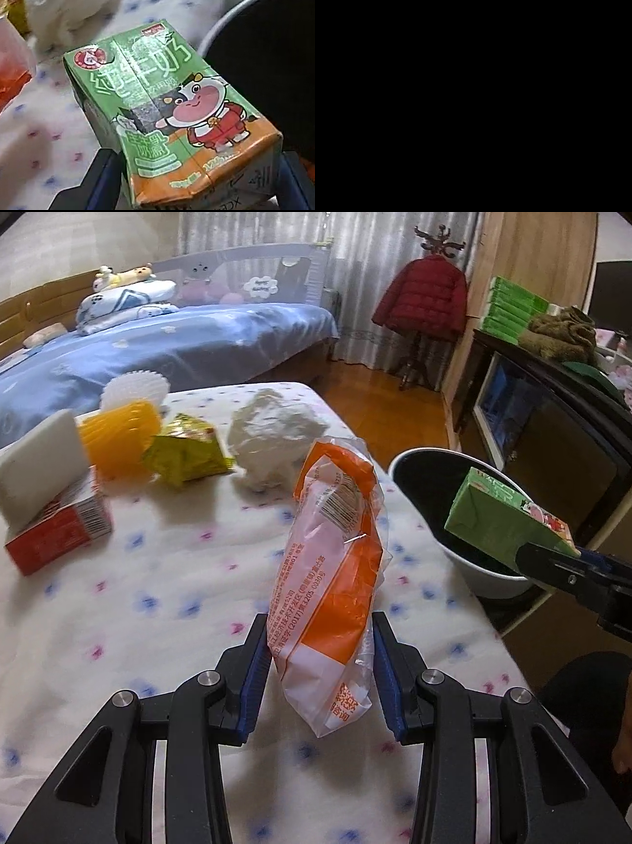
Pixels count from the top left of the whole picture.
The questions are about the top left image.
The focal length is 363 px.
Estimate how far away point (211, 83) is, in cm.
11.5
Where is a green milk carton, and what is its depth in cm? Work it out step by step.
Position in the image: (176, 113)
Edges: (119, 152), (239, 93)
Apparent size = √((239 - 119)² + (152 - 93)²) = 134 px
Actual size ≈ 4.0 cm
Distance = focal length · actual size / apparent size = 363 · 4.0 / 134 = 10.8 cm
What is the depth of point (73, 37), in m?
0.266
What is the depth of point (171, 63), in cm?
12.2
